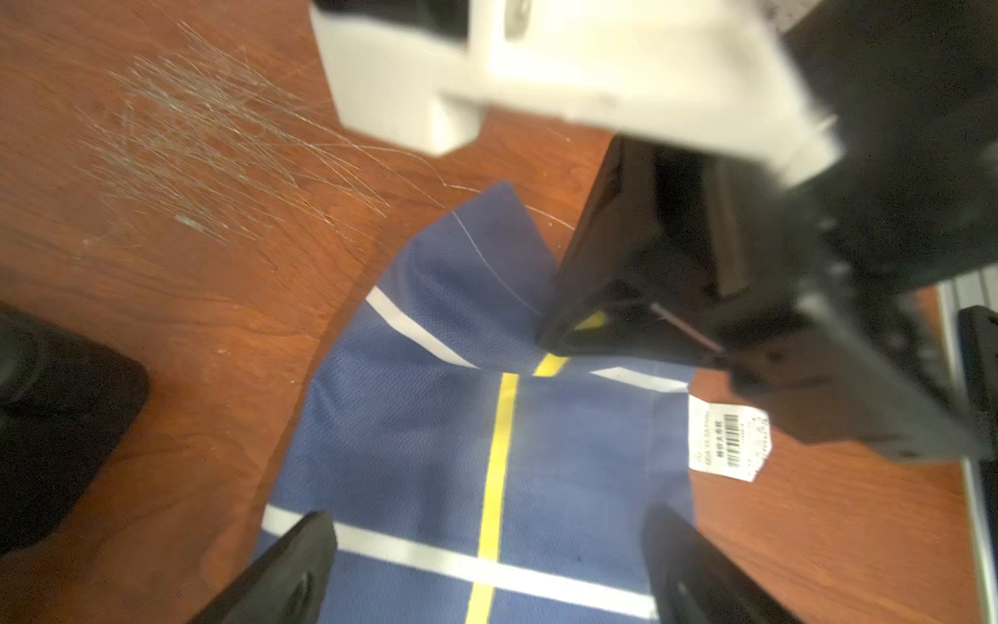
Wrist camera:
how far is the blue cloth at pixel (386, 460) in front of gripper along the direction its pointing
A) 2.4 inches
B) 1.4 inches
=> A)
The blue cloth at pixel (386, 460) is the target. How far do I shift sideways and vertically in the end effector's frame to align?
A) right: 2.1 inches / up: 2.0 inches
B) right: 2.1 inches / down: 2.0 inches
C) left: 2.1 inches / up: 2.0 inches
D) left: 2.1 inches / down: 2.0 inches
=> D)
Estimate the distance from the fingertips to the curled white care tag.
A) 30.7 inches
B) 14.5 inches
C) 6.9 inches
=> C)
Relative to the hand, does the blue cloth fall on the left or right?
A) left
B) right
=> A)
